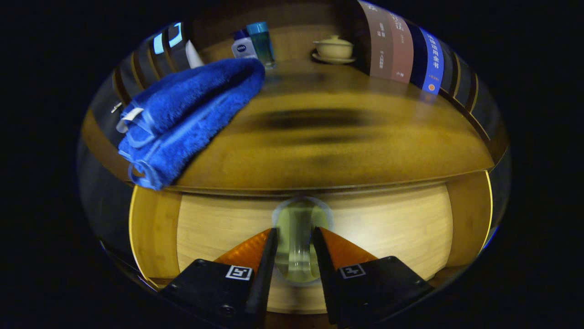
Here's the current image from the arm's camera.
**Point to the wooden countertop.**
(328, 151)

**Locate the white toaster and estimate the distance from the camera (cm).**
I don't see any white toaster in this image.

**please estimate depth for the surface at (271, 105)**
14.2 centimetres.

